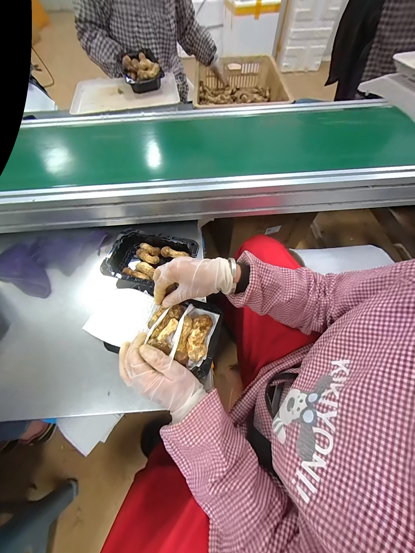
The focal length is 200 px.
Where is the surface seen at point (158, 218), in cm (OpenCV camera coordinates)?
(-11.2, -13.1, 45.0)

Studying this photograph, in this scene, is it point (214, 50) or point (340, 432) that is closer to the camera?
point (340, 432)

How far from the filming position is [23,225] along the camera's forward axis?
0.437m

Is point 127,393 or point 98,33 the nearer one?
point 127,393

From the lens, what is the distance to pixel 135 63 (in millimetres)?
613

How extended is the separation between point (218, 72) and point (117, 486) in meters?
1.827

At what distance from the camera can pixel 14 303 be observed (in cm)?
40.6

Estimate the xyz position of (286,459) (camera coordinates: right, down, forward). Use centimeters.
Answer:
(8.4, 19.5, 21.0)

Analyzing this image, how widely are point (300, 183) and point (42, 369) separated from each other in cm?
60.3

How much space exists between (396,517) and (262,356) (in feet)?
0.935

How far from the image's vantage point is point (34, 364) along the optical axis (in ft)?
1.172

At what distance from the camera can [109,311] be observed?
37.1 cm

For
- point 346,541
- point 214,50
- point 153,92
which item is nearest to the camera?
point 346,541

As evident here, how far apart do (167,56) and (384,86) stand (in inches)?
31.75

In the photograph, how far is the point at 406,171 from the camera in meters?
0.407

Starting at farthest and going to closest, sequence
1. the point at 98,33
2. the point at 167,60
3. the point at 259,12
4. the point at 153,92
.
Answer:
1. the point at 259,12
2. the point at 167,60
3. the point at 98,33
4. the point at 153,92

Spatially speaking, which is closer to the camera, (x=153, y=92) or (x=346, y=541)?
(x=346, y=541)

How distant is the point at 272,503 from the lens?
0.760 ft

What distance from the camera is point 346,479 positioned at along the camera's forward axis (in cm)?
16.9

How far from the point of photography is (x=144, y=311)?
36.0cm

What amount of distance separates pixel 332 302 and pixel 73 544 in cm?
94.2

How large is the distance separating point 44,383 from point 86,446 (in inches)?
10.53

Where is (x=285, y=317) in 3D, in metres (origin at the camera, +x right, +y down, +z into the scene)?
(0.145, 0.075, 0.366)
